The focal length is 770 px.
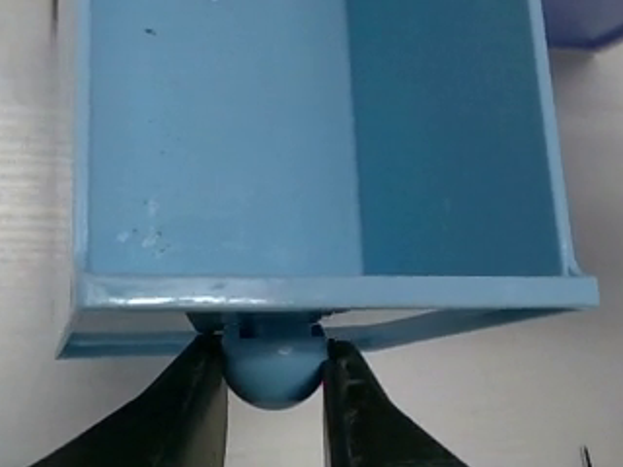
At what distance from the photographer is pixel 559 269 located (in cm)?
11.7

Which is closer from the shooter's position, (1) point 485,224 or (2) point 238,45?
(1) point 485,224

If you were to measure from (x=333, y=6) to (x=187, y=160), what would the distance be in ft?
0.18

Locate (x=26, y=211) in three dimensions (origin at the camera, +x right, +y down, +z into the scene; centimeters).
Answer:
(-9.4, -0.7, 25.2)

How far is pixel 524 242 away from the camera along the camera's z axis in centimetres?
12.6

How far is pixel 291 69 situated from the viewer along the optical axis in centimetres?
18.8

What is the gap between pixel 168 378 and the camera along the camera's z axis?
12.0cm

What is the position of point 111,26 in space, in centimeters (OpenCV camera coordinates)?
(-4.6, -4.8, 17.7)

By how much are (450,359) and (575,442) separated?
0.07m

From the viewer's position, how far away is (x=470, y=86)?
0.463 feet

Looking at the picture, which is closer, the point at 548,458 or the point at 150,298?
the point at 150,298

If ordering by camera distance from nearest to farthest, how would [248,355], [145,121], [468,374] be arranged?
[248,355] → [145,121] → [468,374]

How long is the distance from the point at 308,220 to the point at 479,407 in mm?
154

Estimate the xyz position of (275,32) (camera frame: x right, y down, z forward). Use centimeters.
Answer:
(-0.9, -4.9, 18.8)

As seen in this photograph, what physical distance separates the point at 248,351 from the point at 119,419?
3.5 centimetres

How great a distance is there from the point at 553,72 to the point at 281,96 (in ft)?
0.61

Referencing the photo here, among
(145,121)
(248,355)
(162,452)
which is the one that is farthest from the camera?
(145,121)

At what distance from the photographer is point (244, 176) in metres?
0.18

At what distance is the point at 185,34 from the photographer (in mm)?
182

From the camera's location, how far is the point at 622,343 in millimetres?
326

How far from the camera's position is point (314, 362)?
0.440ft

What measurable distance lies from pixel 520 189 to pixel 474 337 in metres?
0.18

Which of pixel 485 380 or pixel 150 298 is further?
pixel 485 380
